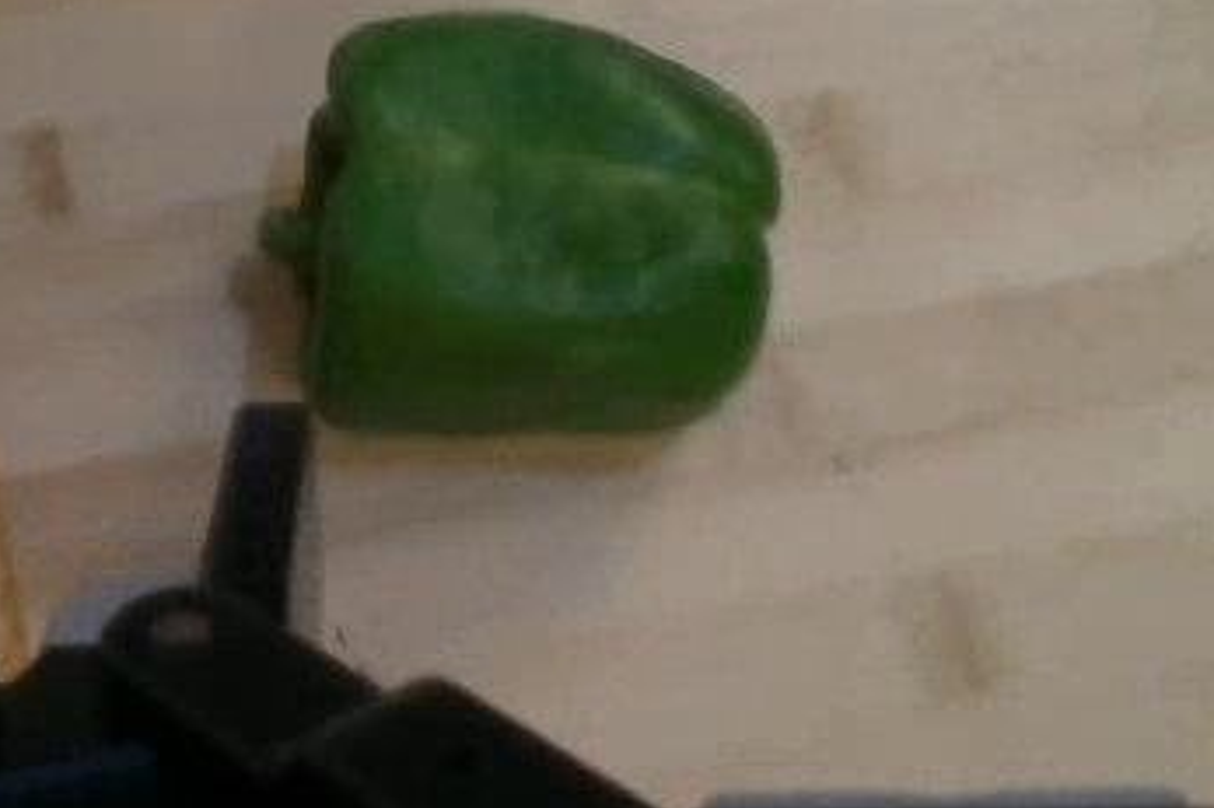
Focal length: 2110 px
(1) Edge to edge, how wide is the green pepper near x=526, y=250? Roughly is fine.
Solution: ~4 inches
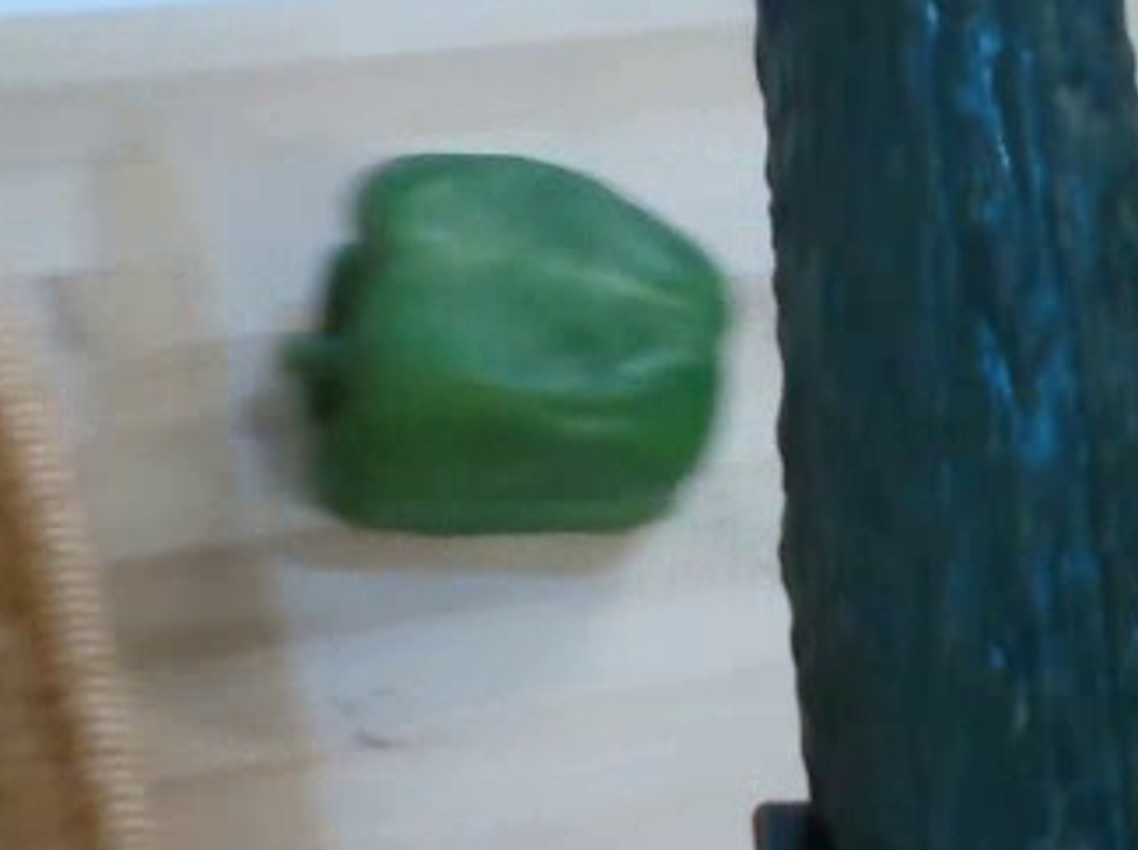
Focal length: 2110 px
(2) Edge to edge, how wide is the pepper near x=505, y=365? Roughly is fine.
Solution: ~3 inches
